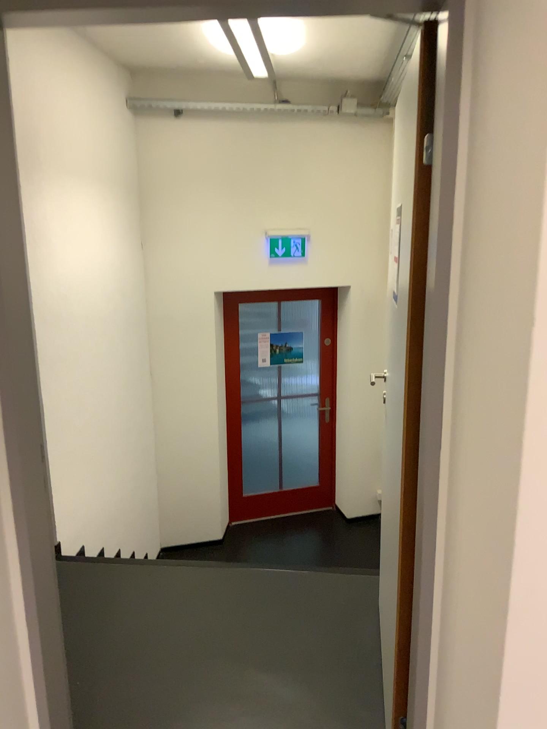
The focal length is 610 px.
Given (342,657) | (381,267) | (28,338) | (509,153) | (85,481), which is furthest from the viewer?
(381,267)

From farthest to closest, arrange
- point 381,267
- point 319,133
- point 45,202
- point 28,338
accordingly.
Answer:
point 381,267 > point 319,133 > point 45,202 > point 28,338

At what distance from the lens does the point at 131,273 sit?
4152 mm

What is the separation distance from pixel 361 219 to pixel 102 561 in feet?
10.5

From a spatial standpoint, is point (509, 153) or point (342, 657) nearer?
point (509, 153)

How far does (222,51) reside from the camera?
3.58 m

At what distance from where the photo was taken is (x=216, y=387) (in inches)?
188

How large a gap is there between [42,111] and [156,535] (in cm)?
324

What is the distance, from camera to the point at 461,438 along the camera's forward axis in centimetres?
114

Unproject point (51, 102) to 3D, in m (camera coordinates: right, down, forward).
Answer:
(-1.04, -1.19, 2.84)

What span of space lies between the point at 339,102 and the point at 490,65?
381cm

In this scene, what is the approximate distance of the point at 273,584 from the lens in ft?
8.80

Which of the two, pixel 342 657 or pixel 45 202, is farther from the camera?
pixel 45 202

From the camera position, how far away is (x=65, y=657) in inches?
87.9

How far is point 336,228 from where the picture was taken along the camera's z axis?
4.77m

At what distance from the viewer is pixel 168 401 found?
15.3ft

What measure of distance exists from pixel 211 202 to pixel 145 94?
842mm

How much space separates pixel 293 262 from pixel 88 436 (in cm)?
218

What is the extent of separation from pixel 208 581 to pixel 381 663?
861 millimetres

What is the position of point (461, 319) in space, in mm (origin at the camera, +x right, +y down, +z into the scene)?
(360, -71, 1151)

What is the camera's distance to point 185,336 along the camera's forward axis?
4609mm

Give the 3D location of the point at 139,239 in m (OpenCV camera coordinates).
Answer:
(-0.95, -0.84, 4.32)

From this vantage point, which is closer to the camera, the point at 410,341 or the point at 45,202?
the point at 410,341
